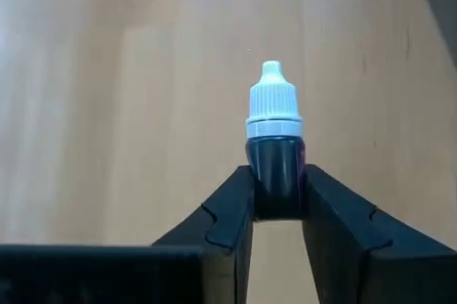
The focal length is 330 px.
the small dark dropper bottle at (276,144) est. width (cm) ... 1.6
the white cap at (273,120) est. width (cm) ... 1.4
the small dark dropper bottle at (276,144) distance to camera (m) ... 0.093
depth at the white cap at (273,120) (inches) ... 3.8
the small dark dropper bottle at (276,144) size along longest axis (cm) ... 4.8
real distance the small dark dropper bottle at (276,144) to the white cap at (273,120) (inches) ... 0.3
